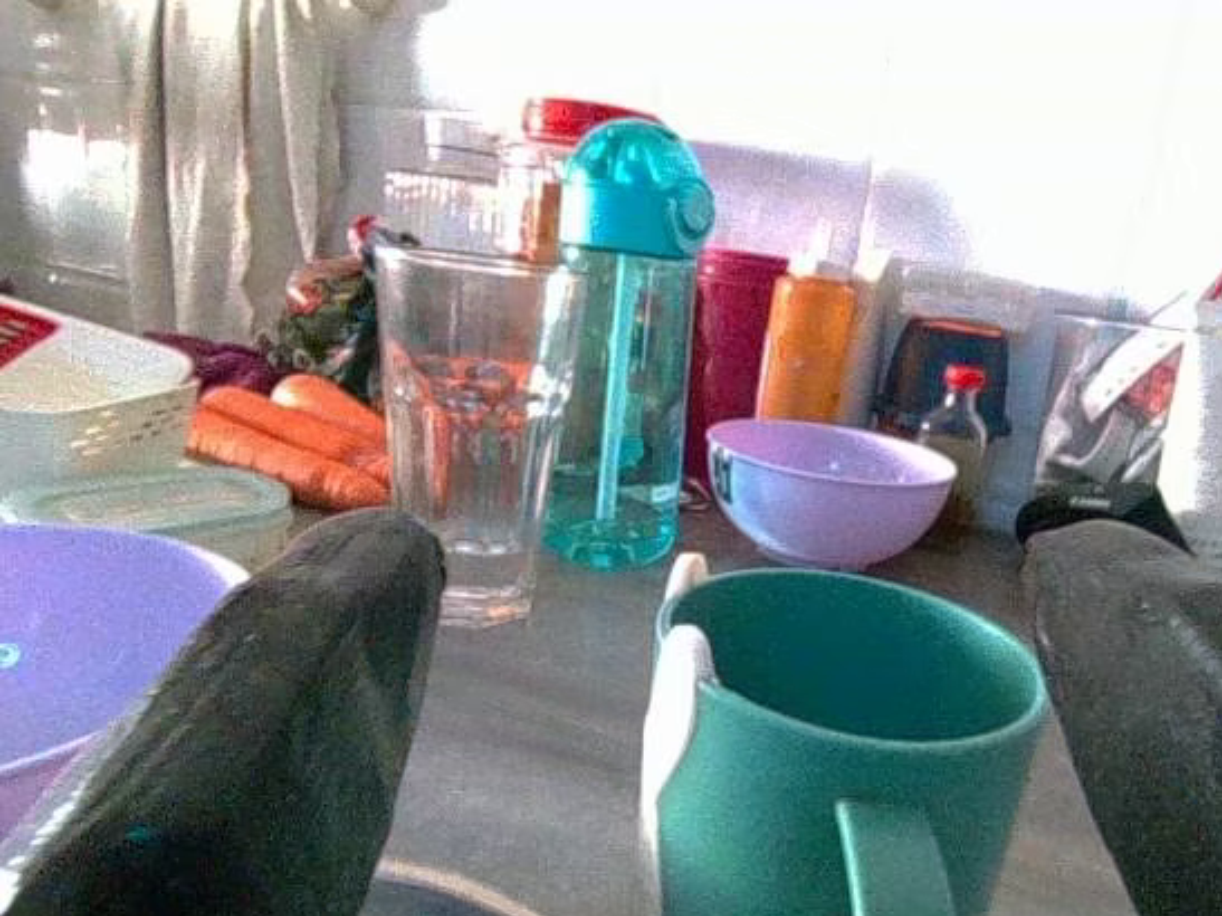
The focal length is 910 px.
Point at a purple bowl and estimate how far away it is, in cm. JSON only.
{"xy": [832, 497], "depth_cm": 44.3}
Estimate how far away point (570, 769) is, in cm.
28.8
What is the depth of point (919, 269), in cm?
58.8
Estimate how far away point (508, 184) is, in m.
0.711
